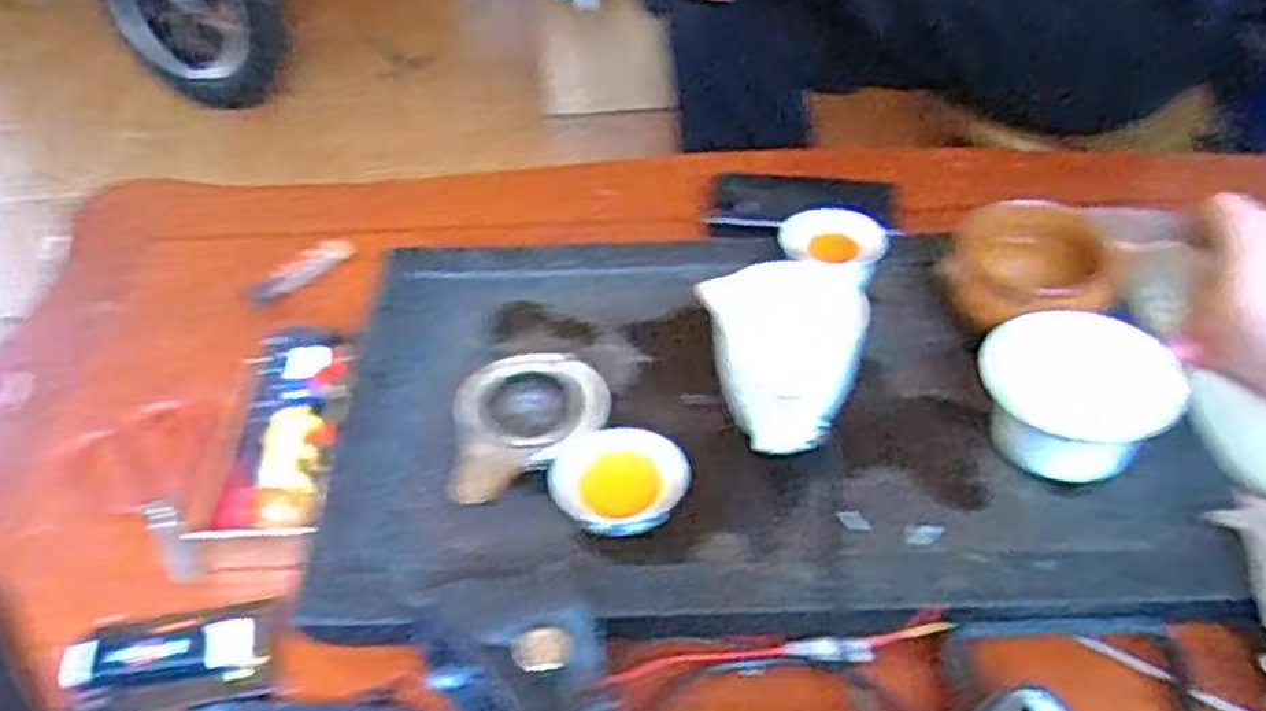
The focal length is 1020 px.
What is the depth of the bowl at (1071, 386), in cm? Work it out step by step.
Endpoints: (981, 382), (1188, 382)
Actual size ≈ 11.2 cm
Size in the image = 1188 - 981 = 207 px
Depth = focal length · actual size / size in the image = 1020 · 11.2 / 207 = 55.2 cm
